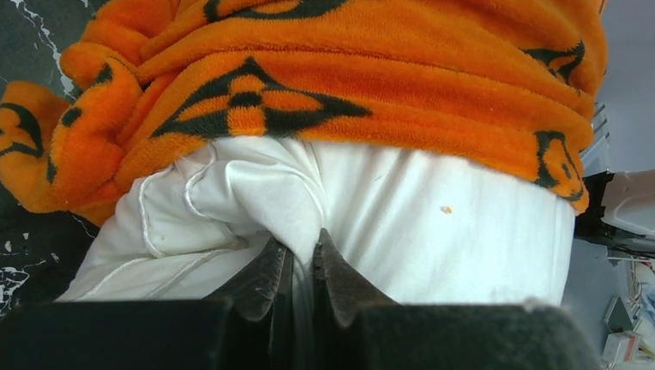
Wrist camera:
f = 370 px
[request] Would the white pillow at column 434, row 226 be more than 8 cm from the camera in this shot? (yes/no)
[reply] yes
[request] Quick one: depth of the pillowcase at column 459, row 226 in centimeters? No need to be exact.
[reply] 16 cm
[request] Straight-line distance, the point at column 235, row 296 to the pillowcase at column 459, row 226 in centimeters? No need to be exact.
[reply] 11 cm
